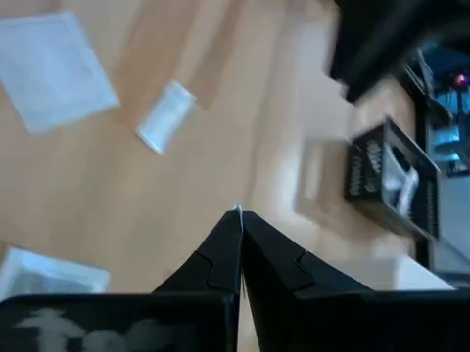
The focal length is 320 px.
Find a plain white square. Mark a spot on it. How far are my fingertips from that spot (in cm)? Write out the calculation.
Where the fingertips would meet: at (248, 229), depth: about 10.9 cm
Plain white square: at (36, 48), depth: about 18.7 cm
Ahead = object depth - fingertip depth = 18.7 - 10.9 = 7.8 cm
Right of the fingertips: about -11.7 cm
Down from the fingertips: about -9.3 cm
Distance = sqrt(ahead^2 + right^2 + down^2) = sqrt(7.8^2 + (-11.7)^2 + (-9.3)^2) = 16.9 cm
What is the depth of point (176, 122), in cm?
24.2
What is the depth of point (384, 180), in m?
0.334
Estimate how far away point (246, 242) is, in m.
0.086
